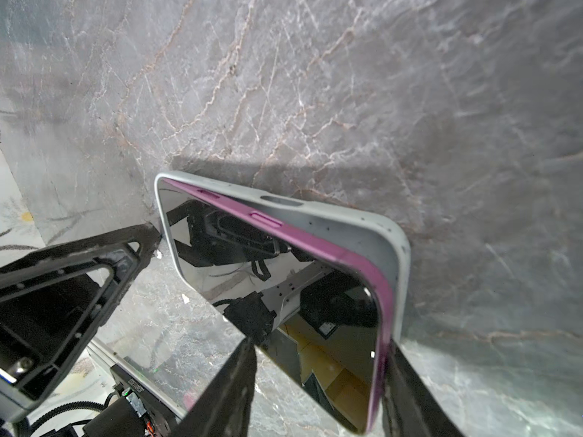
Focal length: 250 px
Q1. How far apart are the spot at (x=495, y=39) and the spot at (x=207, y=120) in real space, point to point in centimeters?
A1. Around 11.9 cm

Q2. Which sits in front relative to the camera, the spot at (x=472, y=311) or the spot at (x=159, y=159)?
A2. The spot at (x=472, y=311)

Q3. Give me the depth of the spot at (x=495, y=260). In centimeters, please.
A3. Around 7.1 cm

